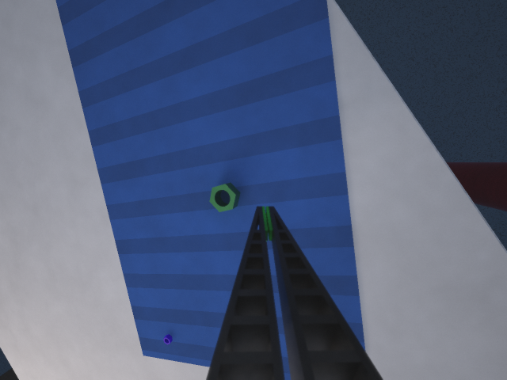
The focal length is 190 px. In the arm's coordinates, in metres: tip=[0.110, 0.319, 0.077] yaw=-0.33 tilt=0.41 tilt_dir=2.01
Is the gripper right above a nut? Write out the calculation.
Nut: at (219, 200)
Where the gripper would land: (277, 196)
Offset right in the image: about -0.059 m
Offset up in the image: about -0.006 m
Image right, in the arm's axes = (cos(yaw), sin(yaw)) = (cos(-0.33), sin(-0.33)) = (0.946, -0.324)
Image up, in the arm's axes = (-sin(yaw), cos(yaw)) = (0.324, 0.946)
Move = offset right * image right + offset up * image up = -0.059 * (0.946, -0.324) + (-0.006) * (0.324, 0.946) = (-0.058, 0.013) m
Goal = tip + move = (0.110, 0.319) + (-0.058, 0.013) = (0.052, 0.332) m
Length of the move = sqrt((-0.058)^2 + 0.013^2) = 0.059 m
Lined up (within 0.02 m)? 0.059 >= 0.02, so no
